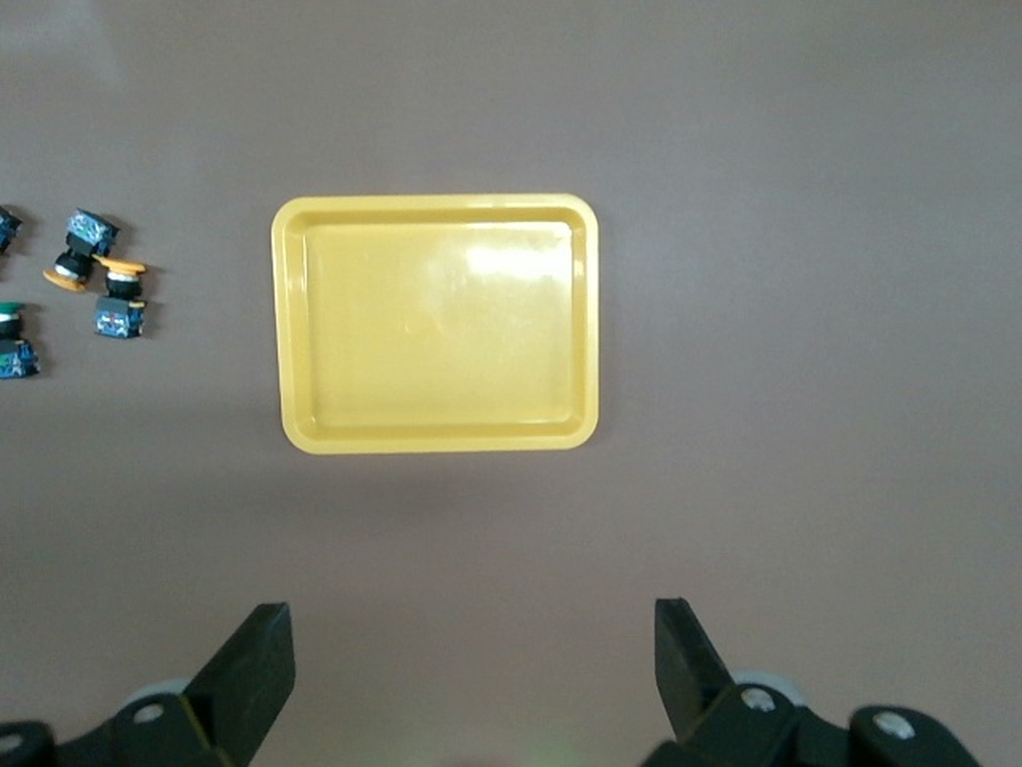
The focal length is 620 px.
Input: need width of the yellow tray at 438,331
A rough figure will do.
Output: Approximately 33 centimeters
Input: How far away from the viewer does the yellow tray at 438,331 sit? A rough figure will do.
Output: Approximately 67 centimeters
